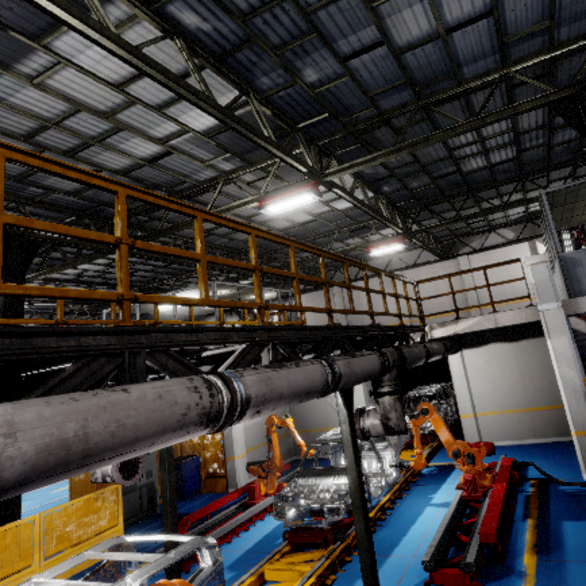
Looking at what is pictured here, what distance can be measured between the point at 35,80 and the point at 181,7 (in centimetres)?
309

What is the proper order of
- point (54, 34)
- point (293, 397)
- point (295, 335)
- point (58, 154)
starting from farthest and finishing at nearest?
point (58, 154) → point (54, 34) → point (295, 335) → point (293, 397)

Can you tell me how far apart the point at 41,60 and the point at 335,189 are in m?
6.72

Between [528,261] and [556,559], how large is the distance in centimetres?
657

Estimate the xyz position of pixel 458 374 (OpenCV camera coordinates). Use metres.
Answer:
(5.92, 2.84, 15.13)

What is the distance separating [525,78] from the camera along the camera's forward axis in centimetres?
820

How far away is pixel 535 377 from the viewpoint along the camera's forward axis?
45.7 feet

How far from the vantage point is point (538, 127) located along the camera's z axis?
11.3m

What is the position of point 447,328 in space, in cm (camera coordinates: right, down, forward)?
(444, 98, 1205)

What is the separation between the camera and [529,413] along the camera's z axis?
550 inches

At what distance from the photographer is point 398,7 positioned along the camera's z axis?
6.67 metres

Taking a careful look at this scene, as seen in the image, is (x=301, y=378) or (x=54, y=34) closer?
(x=301, y=378)

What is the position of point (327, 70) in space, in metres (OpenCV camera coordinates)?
(0.69, -4.44, 8.16)

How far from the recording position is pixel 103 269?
20531 mm

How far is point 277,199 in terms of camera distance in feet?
35.7

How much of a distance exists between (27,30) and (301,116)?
5.19m

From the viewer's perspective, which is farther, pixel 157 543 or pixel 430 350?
pixel 157 543

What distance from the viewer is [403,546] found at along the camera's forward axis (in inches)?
342

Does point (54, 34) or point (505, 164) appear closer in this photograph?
point (54, 34)

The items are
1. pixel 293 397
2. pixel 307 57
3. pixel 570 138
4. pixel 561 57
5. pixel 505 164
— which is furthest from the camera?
pixel 505 164

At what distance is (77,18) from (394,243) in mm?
13687

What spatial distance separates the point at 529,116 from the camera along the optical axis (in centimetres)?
1073

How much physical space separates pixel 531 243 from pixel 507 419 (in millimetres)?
11071
